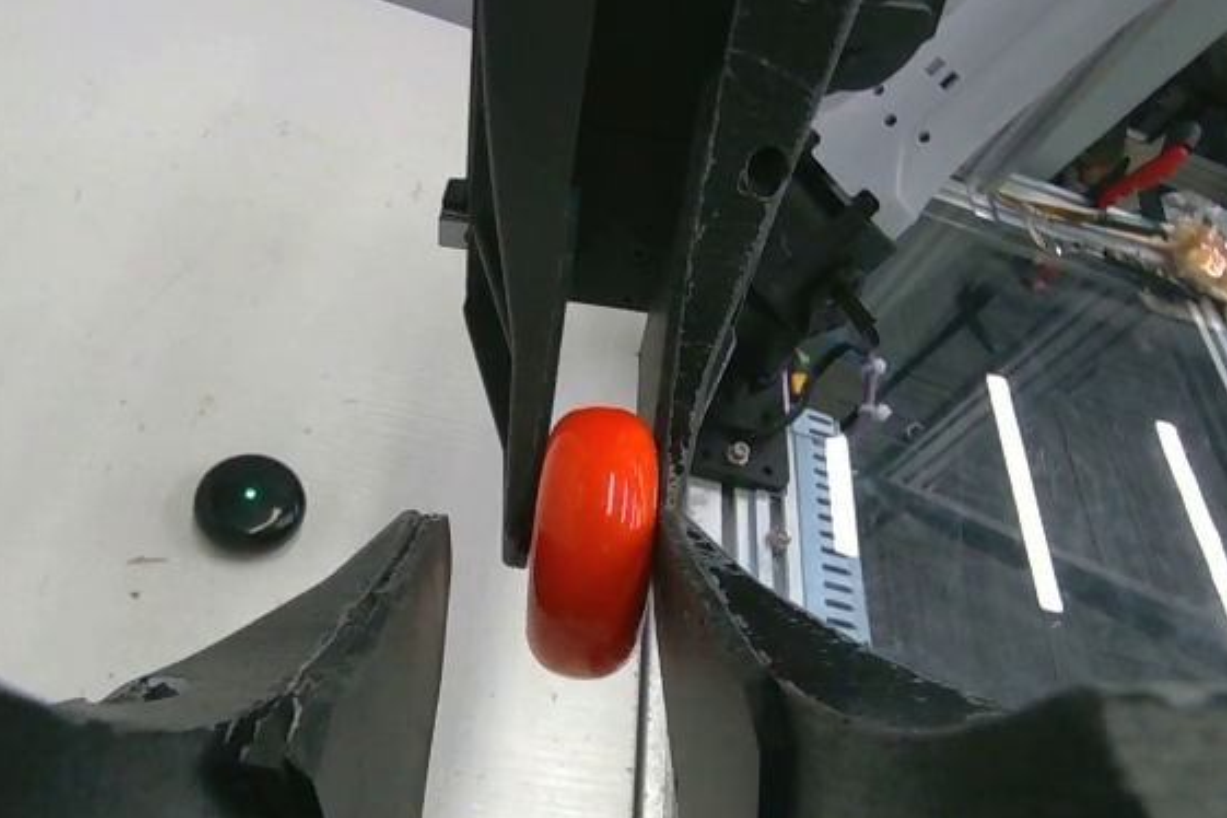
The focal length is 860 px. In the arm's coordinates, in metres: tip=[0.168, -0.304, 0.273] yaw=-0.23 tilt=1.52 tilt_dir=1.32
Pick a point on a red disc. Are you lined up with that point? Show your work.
Red disc: at (598, 493)
Where the gripper would land if it went straight down: (548, 530)
Error right in the picture ≈ 0.005 m
Error up in the picture ≈ 0.000 m
Picture right, in the arm's axes = (cos(yaw), sin(yaw)) = (cos(-0.23), sin(-0.23)) = (0.974, -0.228)
Picture up, in the arm's axes = (-sin(yaw), cos(yaw)) = (0.228, 0.974)
Move = error right × picture right + error up × picture up = 0.005 × (0.974, -0.228) + 0.000 × (0.228, 0.974) = (0.005, -0.001) m
New position = tip + move = (0.168, -0.304) + (0.005, -0.001) = (0.173, -0.305) m
Distance to move = √(0.005² + (-0.001)²) = 0.005 m
Lined up (within 0.02 m)? 0.005 < 0.02, so yes
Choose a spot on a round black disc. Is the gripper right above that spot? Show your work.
Round black disc: at (248, 506)
Where the gripper would land if it went straight down: (548, 530)
Error right in the picture ≈ -0.080 m
Error up in the picture ≈ 0.126 m
Picture right, in the arm's axes = (cos(yaw), sin(yaw)) = (cos(-0.23), sin(-0.23)) = (0.974, -0.228)
Picture up, in the arm's axes = (-sin(yaw), cos(yaw)) = (0.228, 0.974)
Move = error right × picture right + error up × picture up = -0.080 × (0.974, -0.228) + 0.126 × (0.228, 0.974) = (-0.049, 0.141) m
New position = tip + move = (0.168, -0.304) + (-0.049, 0.141) = (0.119, -0.163) m
Distance to move = √((-0.049)² + 0.141²) = 0.149 m
Lined up (within 0.02 m)? 0.149 ≥ 0.02, so no
